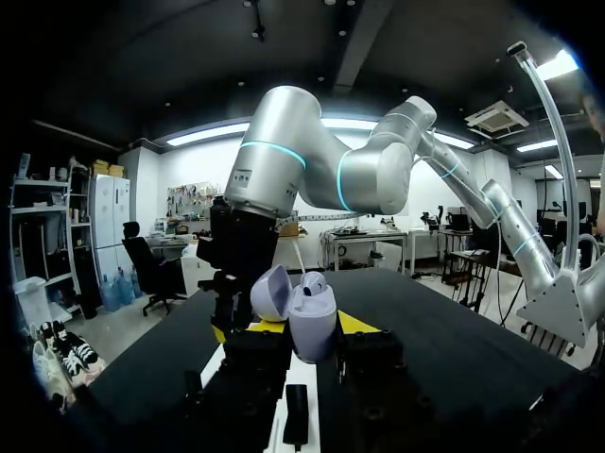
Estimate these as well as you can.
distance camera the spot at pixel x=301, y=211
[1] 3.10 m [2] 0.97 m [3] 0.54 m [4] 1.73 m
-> [1] 3.10 m
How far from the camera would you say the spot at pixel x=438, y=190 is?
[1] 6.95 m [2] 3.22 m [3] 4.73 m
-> [2] 3.22 m
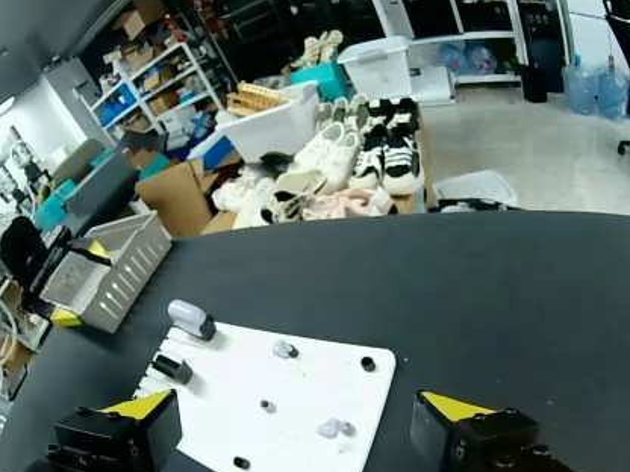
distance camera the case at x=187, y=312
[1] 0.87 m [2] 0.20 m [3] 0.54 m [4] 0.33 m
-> [4] 0.33 m
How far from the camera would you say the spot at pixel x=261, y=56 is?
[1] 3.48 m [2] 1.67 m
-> [1] 3.48 m
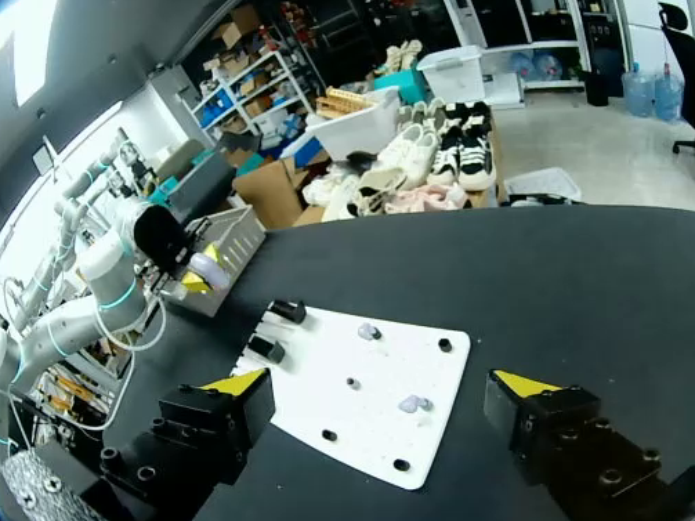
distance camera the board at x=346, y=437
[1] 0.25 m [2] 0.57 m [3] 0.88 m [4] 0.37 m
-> [1] 0.25 m
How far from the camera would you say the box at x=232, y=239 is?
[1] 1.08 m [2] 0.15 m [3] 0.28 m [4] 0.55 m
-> [4] 0.55 m
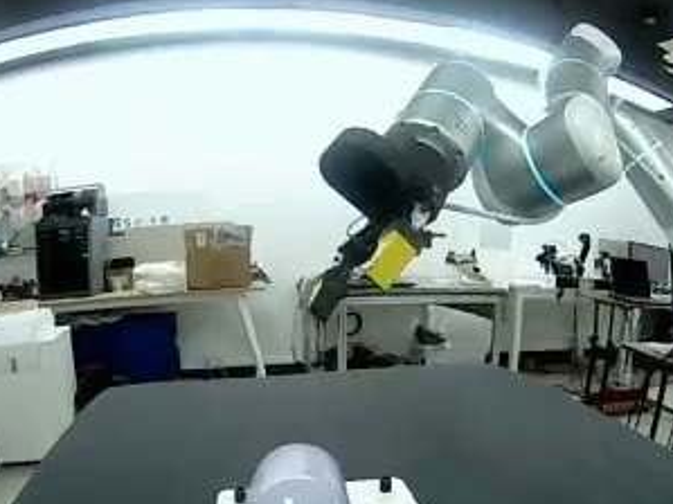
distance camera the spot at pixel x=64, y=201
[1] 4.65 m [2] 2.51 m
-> [2] 2.51 m
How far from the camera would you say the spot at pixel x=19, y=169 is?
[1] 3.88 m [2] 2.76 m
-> [2] 2.76 m
